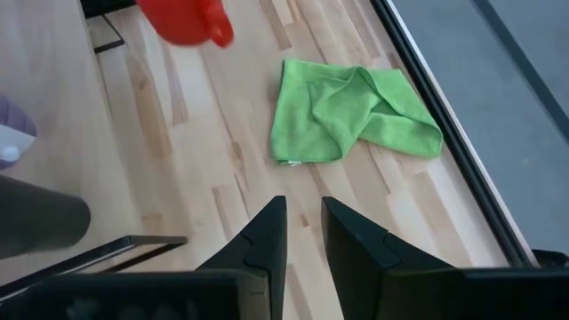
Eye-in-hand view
Input: Horizontally speaking, is the red mug at (188, 21) right of the tool tip? (Y/N)
Output: N.
Input: from the fingertips, is the green cloth at (342, 103) under 20 cm away
(Y/N)
Output: N.
Input: By how much should the gripper move forward to bring its tips level with the red mug at (188, 21)?
Output: About 21.6 cm.
Input: To point directly at the red mug at (188, 21), which way does the arm need to shift in the wrist camera view, upward or downward?
Output: Up.
